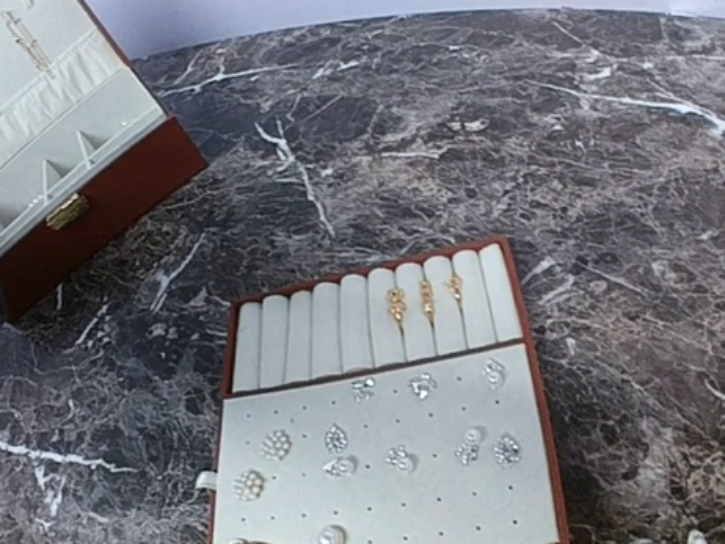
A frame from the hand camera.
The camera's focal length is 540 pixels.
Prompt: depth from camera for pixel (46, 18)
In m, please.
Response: It's about 0.453 meters away.

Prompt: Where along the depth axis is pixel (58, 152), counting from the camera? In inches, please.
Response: The camera is 19.7 inches from pixel (58, 152).

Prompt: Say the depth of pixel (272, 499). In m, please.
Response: I'd say 0.220 meters.

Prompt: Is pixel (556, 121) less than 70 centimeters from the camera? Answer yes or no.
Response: yes

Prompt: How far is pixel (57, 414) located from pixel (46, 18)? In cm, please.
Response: About 41.0 centimeters.

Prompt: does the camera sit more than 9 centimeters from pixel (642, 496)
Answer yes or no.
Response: yes

